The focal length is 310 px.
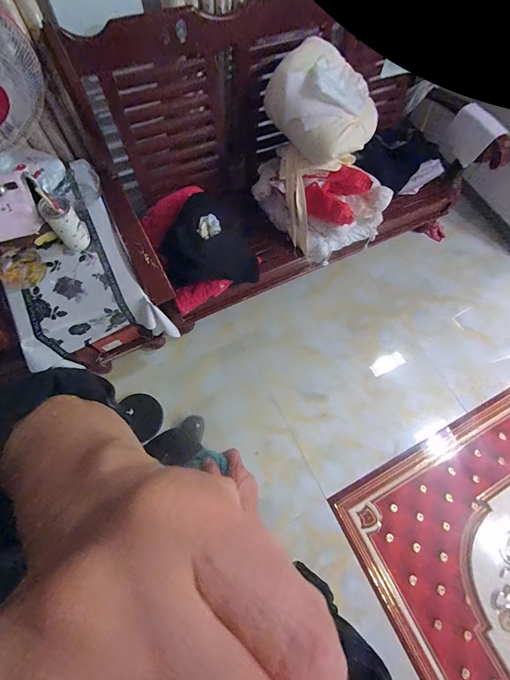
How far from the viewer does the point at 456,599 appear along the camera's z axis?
3.684ft

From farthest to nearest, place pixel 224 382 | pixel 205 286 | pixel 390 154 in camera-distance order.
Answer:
1. pixel 390 154
2. pixel 224 382
3. pixel 205 286

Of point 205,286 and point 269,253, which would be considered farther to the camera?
point 269,253

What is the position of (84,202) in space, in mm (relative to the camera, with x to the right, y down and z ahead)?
(-574, -460, 1043)

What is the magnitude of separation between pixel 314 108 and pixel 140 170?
2.281ft

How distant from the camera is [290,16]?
1.031 metres

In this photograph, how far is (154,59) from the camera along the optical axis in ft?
3.289

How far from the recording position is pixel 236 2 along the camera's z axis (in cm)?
97.2

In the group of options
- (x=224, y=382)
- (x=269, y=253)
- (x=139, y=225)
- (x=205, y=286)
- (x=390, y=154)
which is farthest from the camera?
(x=390, y=154)

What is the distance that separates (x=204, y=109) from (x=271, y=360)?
3.422 feet

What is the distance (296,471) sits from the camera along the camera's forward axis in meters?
1.277

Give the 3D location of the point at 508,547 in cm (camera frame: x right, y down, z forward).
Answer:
(97.8, 80.2, 119.7)

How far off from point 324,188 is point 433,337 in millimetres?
886

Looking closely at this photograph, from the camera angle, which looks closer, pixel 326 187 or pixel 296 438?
pixel 326 187

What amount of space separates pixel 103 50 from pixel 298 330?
1177 mm

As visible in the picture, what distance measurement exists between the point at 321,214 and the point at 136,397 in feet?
3.432

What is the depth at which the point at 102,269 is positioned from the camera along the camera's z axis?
990 mm

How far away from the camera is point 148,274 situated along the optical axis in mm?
974

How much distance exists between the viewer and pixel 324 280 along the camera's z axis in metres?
1.484

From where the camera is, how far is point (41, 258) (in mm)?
965

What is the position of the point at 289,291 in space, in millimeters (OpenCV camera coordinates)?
(158, -224, 1436)

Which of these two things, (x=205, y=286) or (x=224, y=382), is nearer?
(x=205, y=286)

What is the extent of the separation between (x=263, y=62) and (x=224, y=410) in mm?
1349
